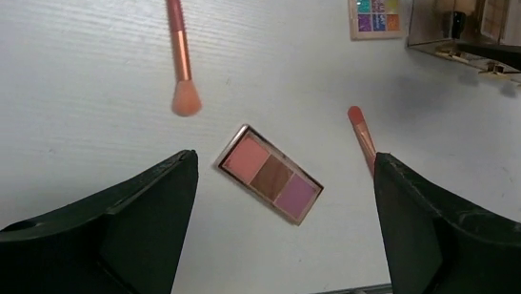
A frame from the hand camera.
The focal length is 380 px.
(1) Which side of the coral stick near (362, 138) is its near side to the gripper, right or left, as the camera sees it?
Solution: Left.
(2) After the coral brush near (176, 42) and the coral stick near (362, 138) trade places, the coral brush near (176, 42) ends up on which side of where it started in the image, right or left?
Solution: Right.
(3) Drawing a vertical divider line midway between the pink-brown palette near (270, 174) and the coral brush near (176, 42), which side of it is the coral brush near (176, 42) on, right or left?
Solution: Left.
